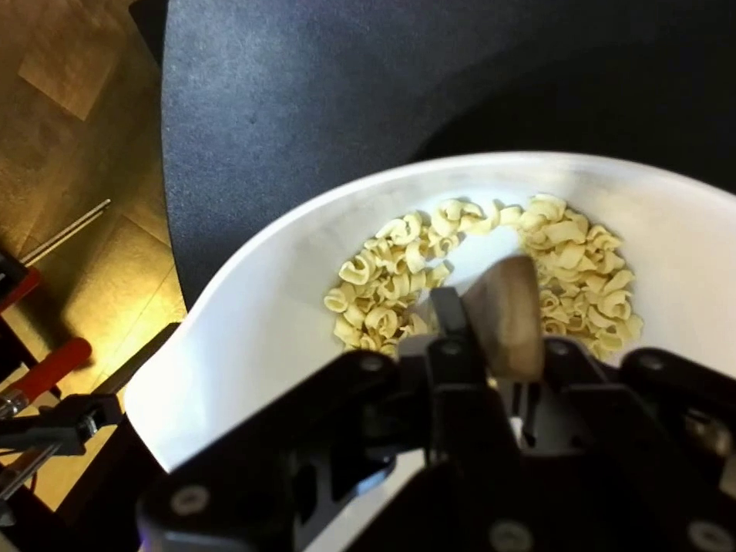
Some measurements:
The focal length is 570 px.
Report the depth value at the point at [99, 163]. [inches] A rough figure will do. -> ~49 in
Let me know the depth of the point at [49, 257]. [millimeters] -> ~1369 mm
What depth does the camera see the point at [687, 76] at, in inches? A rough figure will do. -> ~12 in
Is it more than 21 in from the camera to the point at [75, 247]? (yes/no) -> Yes
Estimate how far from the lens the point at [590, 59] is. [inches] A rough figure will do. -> ~12 in
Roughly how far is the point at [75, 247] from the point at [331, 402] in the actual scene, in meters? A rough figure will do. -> ~1.42 m
